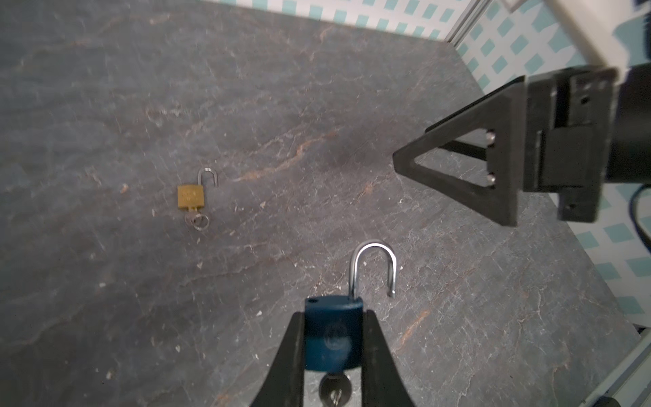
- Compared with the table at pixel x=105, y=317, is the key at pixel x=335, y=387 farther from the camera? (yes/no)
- No.
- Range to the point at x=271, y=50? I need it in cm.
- 39.5 centimeters.
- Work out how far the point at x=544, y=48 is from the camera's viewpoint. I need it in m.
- 0.494 meters.
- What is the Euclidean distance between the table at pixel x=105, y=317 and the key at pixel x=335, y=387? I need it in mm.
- 224 millimeters.
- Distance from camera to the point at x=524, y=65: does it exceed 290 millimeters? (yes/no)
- Yes.
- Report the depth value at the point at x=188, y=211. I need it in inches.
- 9.8 inches.
